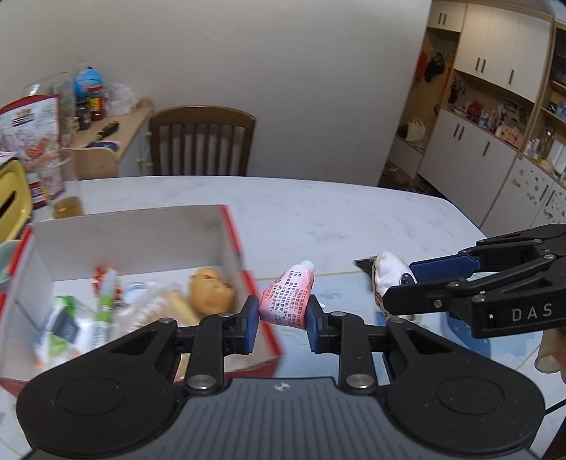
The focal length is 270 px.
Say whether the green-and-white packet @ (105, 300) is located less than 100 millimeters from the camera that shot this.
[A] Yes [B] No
B
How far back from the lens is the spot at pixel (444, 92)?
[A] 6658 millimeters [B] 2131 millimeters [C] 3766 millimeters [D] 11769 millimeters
B
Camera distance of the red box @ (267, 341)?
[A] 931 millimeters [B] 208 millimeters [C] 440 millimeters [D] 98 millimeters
B
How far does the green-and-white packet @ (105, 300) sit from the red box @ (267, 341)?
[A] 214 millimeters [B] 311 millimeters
A
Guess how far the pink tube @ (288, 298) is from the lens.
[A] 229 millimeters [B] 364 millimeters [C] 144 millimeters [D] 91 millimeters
C
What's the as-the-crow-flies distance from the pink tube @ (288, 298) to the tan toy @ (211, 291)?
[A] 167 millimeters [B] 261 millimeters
A
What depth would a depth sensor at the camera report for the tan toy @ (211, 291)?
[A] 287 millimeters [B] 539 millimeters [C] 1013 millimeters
A
